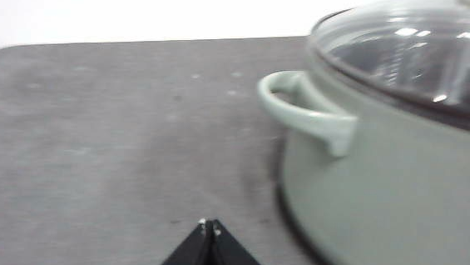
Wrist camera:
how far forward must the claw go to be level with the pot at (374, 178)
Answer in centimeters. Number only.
6.8
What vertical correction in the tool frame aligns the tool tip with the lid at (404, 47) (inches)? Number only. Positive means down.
-1.8
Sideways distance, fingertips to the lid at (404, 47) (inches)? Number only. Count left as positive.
-6.5
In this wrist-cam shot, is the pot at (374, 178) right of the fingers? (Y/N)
Y
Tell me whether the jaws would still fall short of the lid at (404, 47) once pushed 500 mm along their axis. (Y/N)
N
